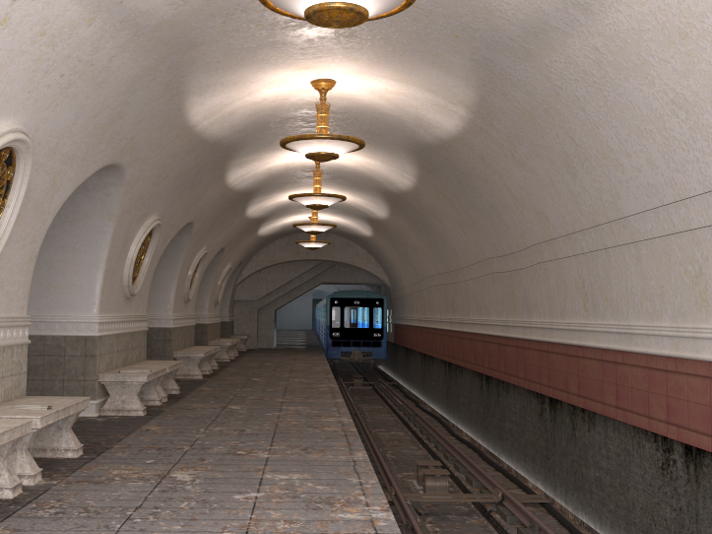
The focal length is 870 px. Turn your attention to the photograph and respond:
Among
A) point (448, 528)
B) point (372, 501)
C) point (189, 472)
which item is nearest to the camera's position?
point (372, 501)

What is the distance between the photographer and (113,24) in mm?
6432

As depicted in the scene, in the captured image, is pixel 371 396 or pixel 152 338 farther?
pixel 371 396

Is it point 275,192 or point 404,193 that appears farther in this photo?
point 275,192

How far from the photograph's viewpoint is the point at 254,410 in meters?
11.5

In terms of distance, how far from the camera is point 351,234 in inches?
1089

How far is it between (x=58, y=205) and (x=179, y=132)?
2.43m

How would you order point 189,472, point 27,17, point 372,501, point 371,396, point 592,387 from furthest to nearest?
point 371,396
point 592,387
point 189,472
point 372,501
point 27,17

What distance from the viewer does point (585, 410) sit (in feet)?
32.5

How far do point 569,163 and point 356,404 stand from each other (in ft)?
49.3

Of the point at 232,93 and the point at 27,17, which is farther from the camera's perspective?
the point at 232,93

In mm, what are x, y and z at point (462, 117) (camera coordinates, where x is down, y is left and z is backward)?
(-1719, -1223, -10079)

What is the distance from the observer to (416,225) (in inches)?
717

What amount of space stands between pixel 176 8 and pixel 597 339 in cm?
535

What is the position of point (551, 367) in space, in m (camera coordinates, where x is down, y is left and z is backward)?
(1.24, -2.41, -10.90)

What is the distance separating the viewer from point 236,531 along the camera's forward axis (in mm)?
5159

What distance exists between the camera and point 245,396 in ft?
43.8

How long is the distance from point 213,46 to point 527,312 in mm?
6029

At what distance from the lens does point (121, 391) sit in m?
10.7

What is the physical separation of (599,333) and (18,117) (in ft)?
19.7

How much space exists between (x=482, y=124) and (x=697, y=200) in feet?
12.1

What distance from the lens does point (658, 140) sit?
21.9ft

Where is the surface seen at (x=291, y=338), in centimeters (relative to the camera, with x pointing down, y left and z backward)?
(358, 322, -4380)
